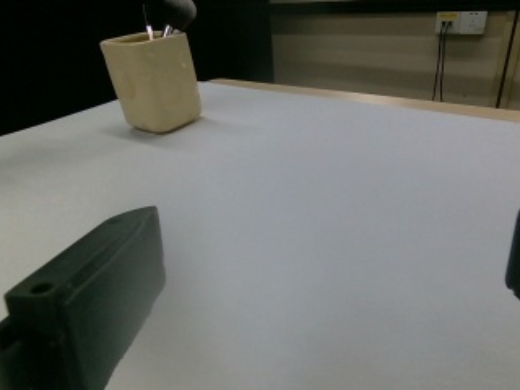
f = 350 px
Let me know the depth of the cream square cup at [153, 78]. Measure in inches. It's about 16.0 inches away.
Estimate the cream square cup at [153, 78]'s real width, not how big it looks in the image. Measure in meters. Around 0.097 meters, I'd say.
